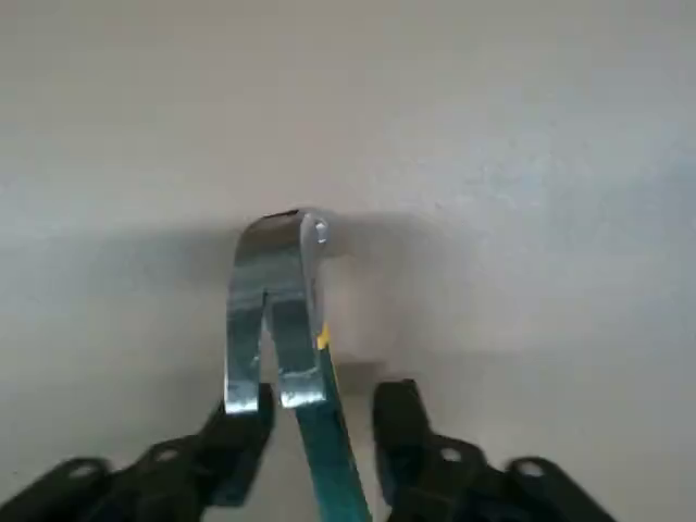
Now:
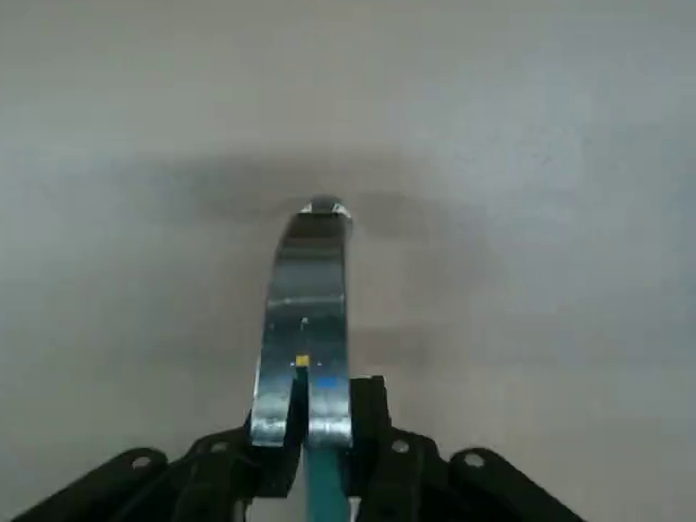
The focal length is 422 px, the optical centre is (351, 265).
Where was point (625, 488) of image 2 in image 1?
out of view
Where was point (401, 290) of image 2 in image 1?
[364, 293]
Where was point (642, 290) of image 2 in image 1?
[629, 284]
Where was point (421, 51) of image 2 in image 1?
[372, 36]
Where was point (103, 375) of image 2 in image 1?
[24, 407]
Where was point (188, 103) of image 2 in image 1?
[128, 96]
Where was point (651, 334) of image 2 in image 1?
[646, 333]
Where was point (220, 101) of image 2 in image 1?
[162, 93]
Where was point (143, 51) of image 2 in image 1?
[80, 43]
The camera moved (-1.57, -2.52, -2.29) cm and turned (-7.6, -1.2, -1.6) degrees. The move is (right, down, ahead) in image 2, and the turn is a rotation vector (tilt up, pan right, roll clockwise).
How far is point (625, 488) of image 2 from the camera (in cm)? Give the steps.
In image 1: out of view, so can't triangulate
Estimated depth ≈ 23.2 cm
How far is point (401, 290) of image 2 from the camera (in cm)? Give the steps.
In image 1: (364, 293)
Lens distortion: small
Without the rotation = (364, 293) rotated by (7.6, 1.2, 1.6) degrees = (373, 237)
Parallax in y = 237 - 290 = -53 px
Pixels from centre = 237 - 265 = -28 px
Depth = (focal length × move down - pixels from centre × move ahead) / parallax = (422 × (-2.52) - (-28) × (-2.29)) / (-53) = (-1063.44 - 64.12) / (-53) = -1127.56 / (-53) = 21.3 cm
